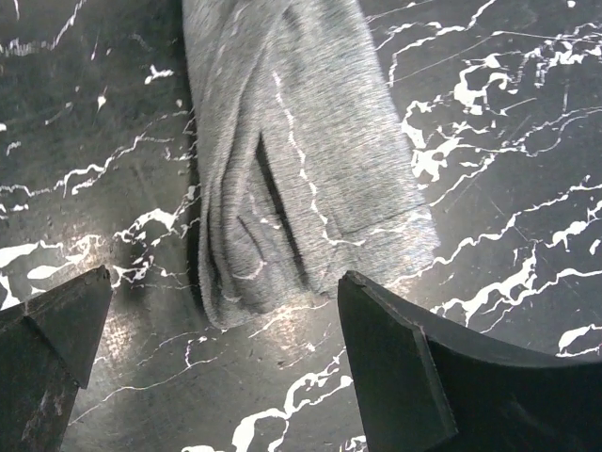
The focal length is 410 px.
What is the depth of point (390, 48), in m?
0.253
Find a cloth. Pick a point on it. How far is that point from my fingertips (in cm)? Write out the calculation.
Where the fingertips would meet: pixel (220, 278), depth ~ 14.9 cm
Cloth: pixel (315, 214), depth ~ 22.9 cm
Forward = object depth - fingertip depth = 22.9 - 14.9 = 8.0 cm
Right of the fingertips ~ 4.9 cm
Down from the fingertips ~ -2.7 cm
Straight-line distance = sqrt(forward**2 + right**2 + down**2) = sqrt(8.0**2 + 4.9**2 + (-2.7)**2) = 9.8 cm
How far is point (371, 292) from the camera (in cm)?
11.5
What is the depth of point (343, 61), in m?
0.228
